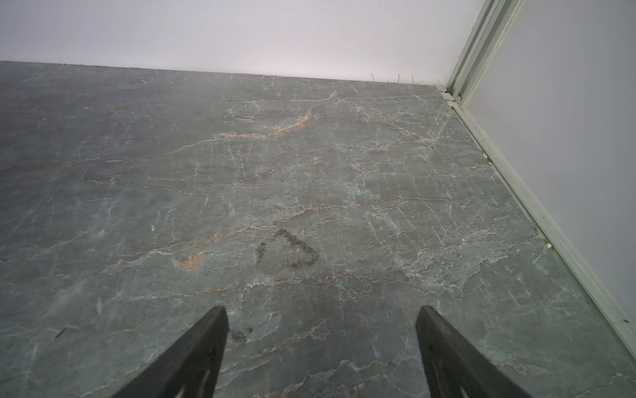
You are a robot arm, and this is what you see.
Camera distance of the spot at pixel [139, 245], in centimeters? 17.9 cm
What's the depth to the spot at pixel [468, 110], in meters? 0.362 m
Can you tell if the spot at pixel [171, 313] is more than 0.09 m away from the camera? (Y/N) Y
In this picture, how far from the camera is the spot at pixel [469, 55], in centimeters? 35.5 cm
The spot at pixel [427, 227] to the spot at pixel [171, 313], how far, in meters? 0.213 m
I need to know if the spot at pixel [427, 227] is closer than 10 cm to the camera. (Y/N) N
